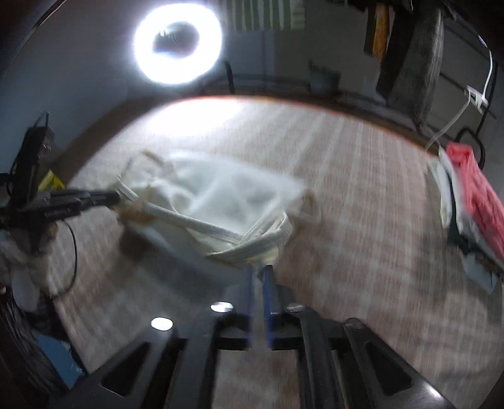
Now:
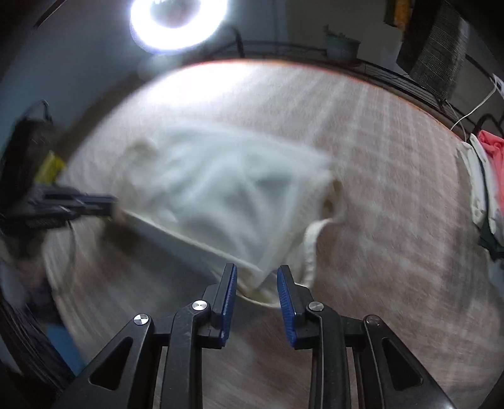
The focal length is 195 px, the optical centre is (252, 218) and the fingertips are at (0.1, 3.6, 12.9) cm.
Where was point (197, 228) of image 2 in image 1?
[198, 236]
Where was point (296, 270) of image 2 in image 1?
[278, 272]
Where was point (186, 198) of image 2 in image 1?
[189, 211]
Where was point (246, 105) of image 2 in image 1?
[236, 140]
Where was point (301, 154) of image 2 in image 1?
[282, 182]
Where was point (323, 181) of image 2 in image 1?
[298, 203]
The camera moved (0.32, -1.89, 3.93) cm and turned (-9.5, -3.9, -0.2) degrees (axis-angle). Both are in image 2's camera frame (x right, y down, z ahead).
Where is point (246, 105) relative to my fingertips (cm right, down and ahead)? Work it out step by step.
In image 1: (236, 140)
Lens distortion: too large to triangulate
Depth: about 25.0 cm
Right of the camera: about -0.8 cm
Down from the camera: about -16.5 cm
Offset = (right, down, depth) - fingertips = (-0.8, -16.5, 25.0) - (0.1, 3.6, 12.9) = (-0.9, -20.1, 12.1) cm
Between the fingers? no
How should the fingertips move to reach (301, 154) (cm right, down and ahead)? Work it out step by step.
In image 1: (282, 182)
Lens distortion: small
Corrected for the turn = (282, 182) rotated by (9.5, 3.9, 0.2) degrees = (298, 147)
Disparity in y = 147 - 154 = -7 px, too small to triangulate
Depth: about 15.9 cm
Right of the camera: about 4.3 cm
Down from the camera: about -5.5 cm
Offset = (right, down, depth) - fingertips = (4.3, -5.5, 15.9) - (0.1, 3.6, 12.9) = (4.2, -9.1, 3.0) cm
Between the fingers? no
